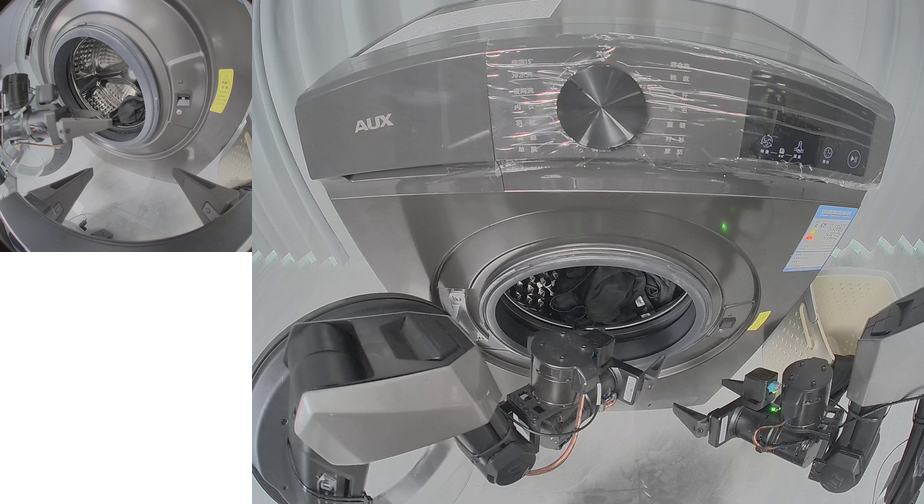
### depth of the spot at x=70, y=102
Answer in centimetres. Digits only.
28.2

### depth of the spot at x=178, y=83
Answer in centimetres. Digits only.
8.5

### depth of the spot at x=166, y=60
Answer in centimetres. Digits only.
7.4

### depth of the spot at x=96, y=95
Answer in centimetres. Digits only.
49.7

